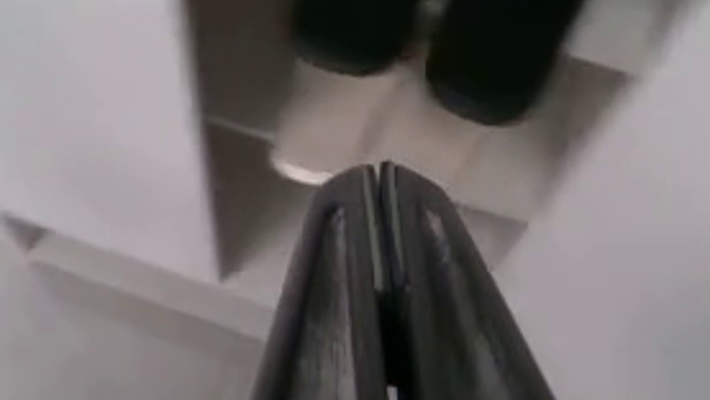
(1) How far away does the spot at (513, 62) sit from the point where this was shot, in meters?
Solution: 0.483
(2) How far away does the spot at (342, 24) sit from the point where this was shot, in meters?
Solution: 0.489
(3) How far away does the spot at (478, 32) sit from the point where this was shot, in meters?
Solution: 0.484
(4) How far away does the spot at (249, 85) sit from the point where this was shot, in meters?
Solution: 0.678
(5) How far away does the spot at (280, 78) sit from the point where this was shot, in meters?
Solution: 0.700
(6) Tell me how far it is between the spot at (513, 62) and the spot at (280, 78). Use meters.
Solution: 0.267
